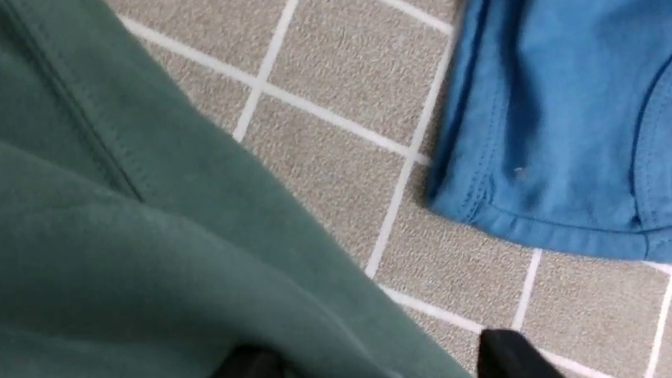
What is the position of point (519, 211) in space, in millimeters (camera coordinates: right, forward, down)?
(55, 221, 7)

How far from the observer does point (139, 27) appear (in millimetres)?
195

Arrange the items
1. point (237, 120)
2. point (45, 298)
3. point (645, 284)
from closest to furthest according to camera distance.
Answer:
1. point (45, 298)
2. point (237, 120)
3. point (645, 284)

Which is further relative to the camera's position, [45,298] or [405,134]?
[405,134]

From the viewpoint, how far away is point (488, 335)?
11.1cm

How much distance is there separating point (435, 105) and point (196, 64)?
70 mm

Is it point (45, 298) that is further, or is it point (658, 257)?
point (658, 257)

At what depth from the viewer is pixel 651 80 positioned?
0.232m

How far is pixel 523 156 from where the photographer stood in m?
0.222

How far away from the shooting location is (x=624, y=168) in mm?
232

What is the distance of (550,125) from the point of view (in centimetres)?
22.1

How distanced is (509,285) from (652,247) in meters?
0.050

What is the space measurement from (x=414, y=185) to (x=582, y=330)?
7.0cm

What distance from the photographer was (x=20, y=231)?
0.144 m

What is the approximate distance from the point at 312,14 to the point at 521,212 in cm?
8.5

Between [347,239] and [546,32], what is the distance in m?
0.085

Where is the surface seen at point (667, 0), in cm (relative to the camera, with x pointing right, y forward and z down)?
(10.2, 22.7, -5.8)

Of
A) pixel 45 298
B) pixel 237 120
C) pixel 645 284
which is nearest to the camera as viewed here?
pixel 45 298

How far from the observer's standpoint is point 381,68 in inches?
8.52

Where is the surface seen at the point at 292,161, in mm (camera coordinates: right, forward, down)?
(-12, 205, -7)

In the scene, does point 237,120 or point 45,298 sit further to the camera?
point 237,120

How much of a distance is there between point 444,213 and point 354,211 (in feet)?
0.086

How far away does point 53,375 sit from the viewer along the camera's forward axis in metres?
0.160
